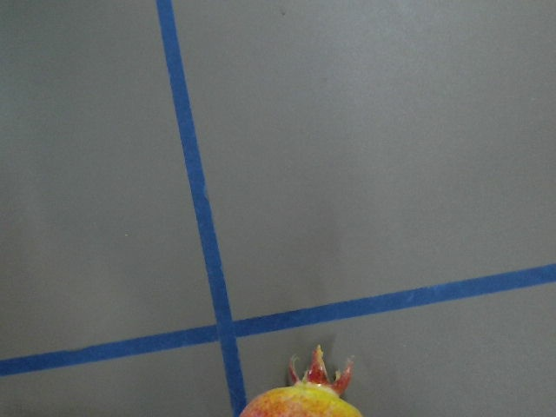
(1) What's the camera depth reading for the spot at <328, 268>?
Solution: About 23.6 cm.
(2) Estimate the distance between the camera and the spot at <336, 16>.
Solution: About 24.6 cm.
(3) Report the depth value at the spot at <371, 282>.
Solution: About 23.3 cm.
(4) Estimate the distance that separates the spot at <533, 396> and the spot at <497, 273>.
Solution: About 7.0 cm.
(5) Report the depth value at the spot at <533, 396>.
Solution: About 22.1 cm.
(6) For the log: distance between the spot at <336, 16> and the spot at <328, 268>?
Solution: About 15.4 cm.
